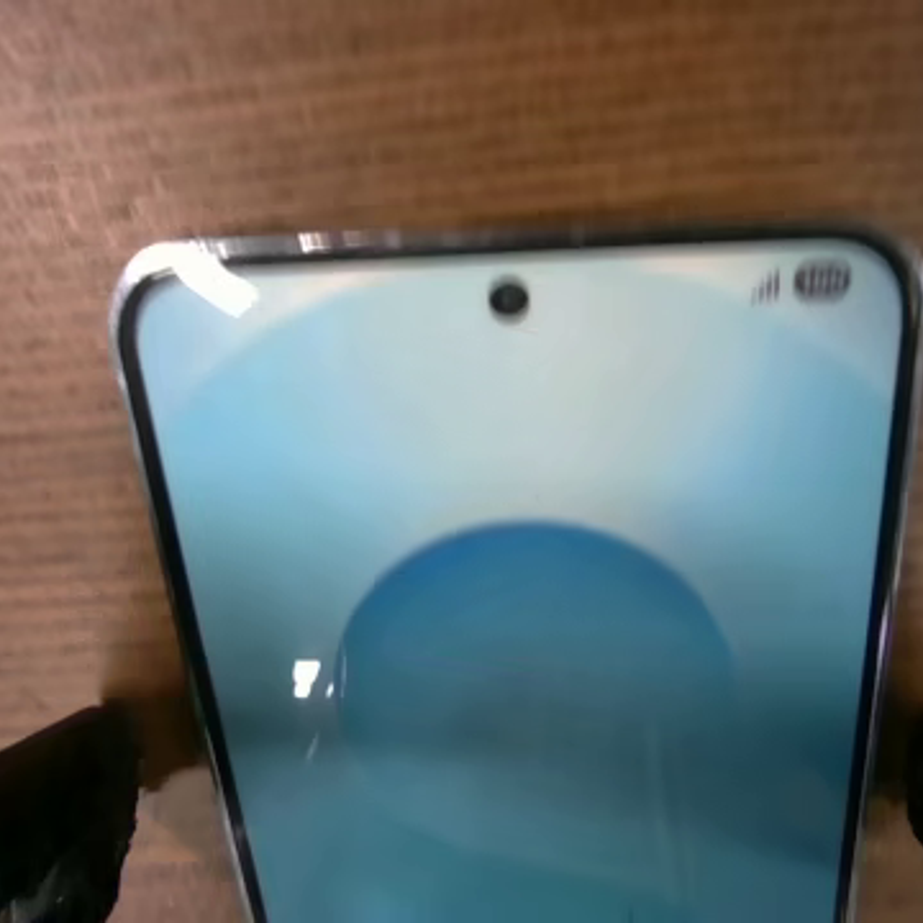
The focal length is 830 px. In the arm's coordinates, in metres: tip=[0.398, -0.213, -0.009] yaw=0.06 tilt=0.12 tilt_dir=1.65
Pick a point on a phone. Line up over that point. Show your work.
Phone: at (524, 452)
Spot straight below the gripper: (531, 758)
Error right in the picture ≈ -0.001 m
Error up in the picture ≈ 0.037 m
Picture right, in the arm's axes = (cos(yaw), sin(yaw)) = (cos(0.06), sin(0.06)) = (0.998, 0.060)
Picture up, in the arm's axes = (-sin(yaw), cos(yaw)) = (-0.060, 0.998)
Move = error right × picture right + error up × picture up = -0.001 × (0.998, 0.060) + 0.037 × (-0.060, 0.998) = (-0.003, 0.037) m
New position = tip + move = (0.398, -0.213) + (-0.003, 0.037) = (0.395, -0.176) m
Distance to move = √((-0.003)² + 0.037²) = 0.037 m
Lined up before the move (within 0.02 m)? 0.037 ≥ 0.02, so no
